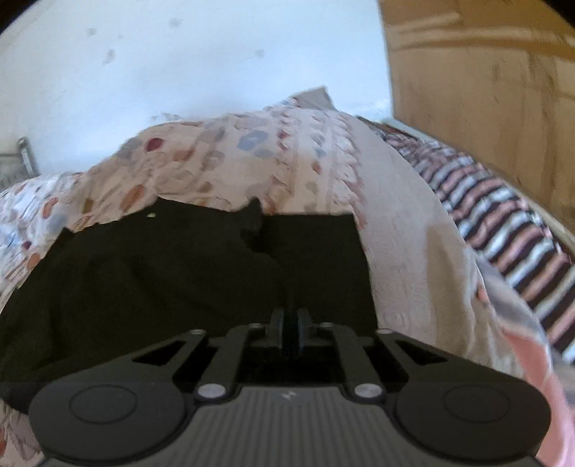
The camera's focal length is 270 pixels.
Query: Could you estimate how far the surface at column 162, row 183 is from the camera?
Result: 0.405 meters
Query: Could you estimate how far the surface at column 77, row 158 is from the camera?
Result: 1.178 meters
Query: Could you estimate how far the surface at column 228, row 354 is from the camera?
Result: 0.073 meters
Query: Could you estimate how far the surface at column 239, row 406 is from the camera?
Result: 0.050 meters
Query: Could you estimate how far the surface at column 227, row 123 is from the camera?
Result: 0.530 meters
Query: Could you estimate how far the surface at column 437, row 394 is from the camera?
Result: 0.049 meters
